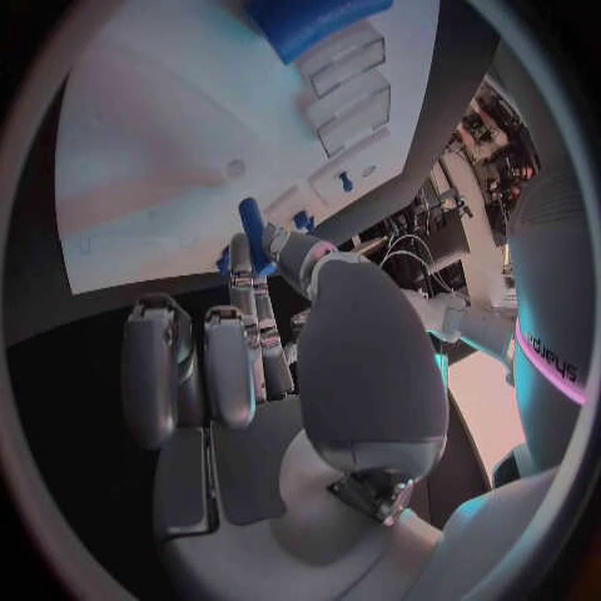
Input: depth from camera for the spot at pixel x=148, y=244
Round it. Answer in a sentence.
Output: Along the camera's viewing axis, the spot at pixel x=148, y=244 is 5 inches out.
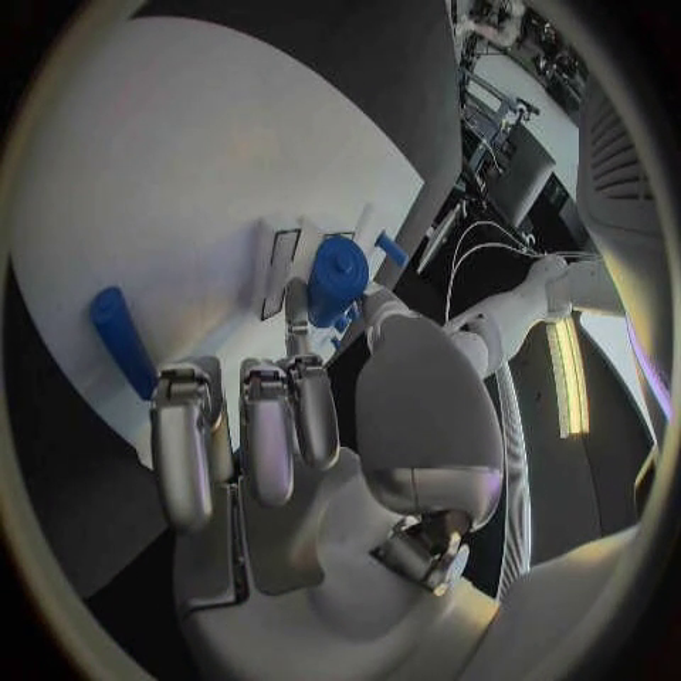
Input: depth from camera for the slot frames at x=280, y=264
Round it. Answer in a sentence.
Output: Along the camera's viewing axis, the slot frames at x=280, y=264 is 4 inches out.
